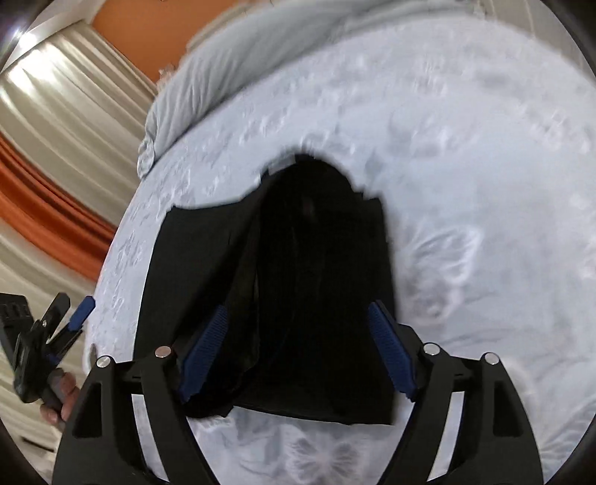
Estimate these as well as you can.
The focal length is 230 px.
- Which is the more distant of pixel [296, 139] and pixel [259, 114]?
1) pixel [296, 139] 2) pixel [259, 114]
- 2
- Does the gap between the lens and pixel [295, 133] exceed 0.1 meters?
1) Yes 2) No
- 1
- Work out how far pixel [296, 139] is from pixel [241, 194].
1) 0.171 meters 2) 0.111 meters
- 2
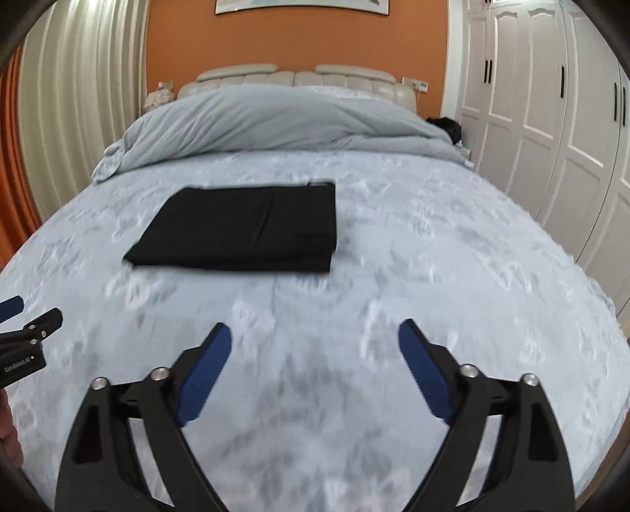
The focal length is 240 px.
- Which is the more distant of pixel [413, 268] and pixel [193, 144]?
1) pixel [193, 144] 2) pixel [413, 268]
- 1
- Does the gap between the lens and pixel [491, 219] exceed 0.4 meters?
1) Yes 2) No
- 1
- Work out how far pixel [193, 144] is from pixel [351, 340].
1) 0.349 meters 2) 0.558 meters 3) 0.890 meters 4) 1.421 meters
- 3
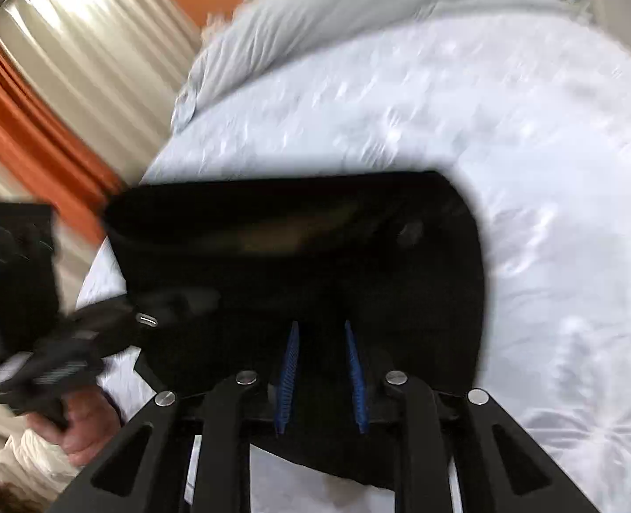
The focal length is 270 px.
- Which is the more distant of pixel [206, 105] and pixel [399, 135]?
1) pixel [206, 105] 2) pixel [399, 135]
- 1
- Does the gap between the lens and pixel [261, 473] exceed 0.12 meters?
1) No 2) Yes
- 2
- Work out how far pixel [308, 24] is from pixel [206, 105].
1) 0.335 meters 2) 0.523 meters
- 2
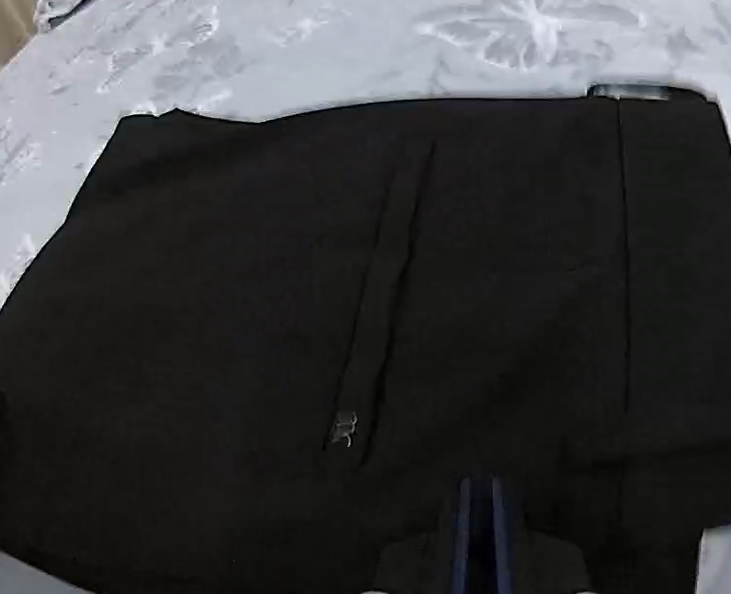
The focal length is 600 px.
- Which is the more distant of pixel [729, 225] and pixel [603, 182]?
1) pixel [729, 225] 2) pixel [603, 182]
- 2
- Does the gap between the lens and pixel [86, 16] exceed 0.4 meters?
1) Yes 2) No
- 1
- Work out how far pixel [331, 177] is from pixel [86, 16].
1) 1.428 meters 2) 0.896 meters 3) 3.624 meters 4) 2.274 meters
- 2
